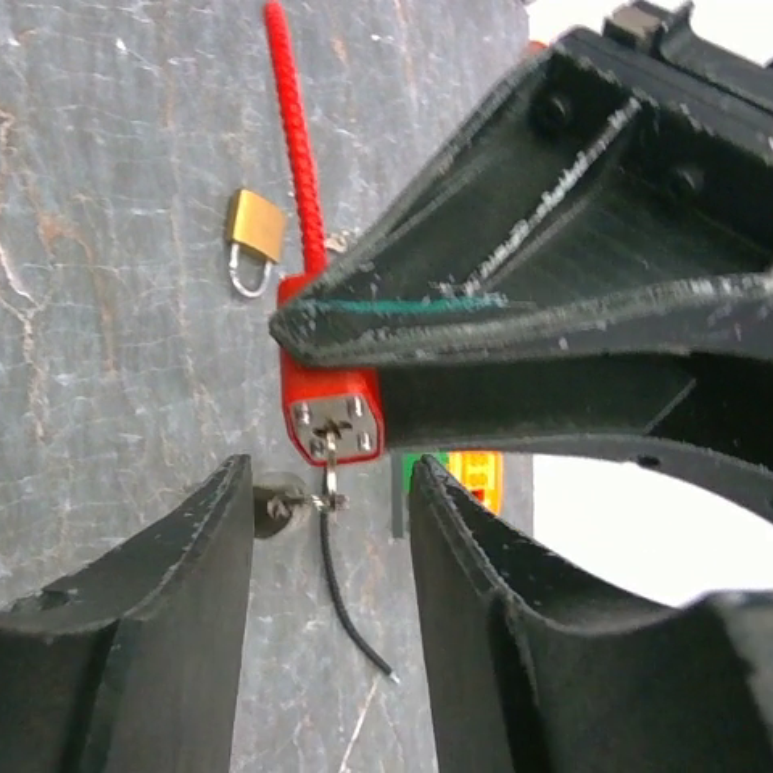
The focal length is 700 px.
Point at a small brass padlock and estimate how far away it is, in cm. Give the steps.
Position in the image: (255, 229)
Opposite edges: (246, 297), (260, 196)
Size in pixels = sqrt((260 - 246)**2 + (297 - 196)**2) = 102 px
Actual size ~ 5.7 cm
Distance from the camera = focal length * actual size / size in pixels = 700 * 5.7 / 102 = 39.1 cm
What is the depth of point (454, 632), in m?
0.09
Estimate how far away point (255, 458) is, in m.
0.39
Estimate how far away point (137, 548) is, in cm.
9.5
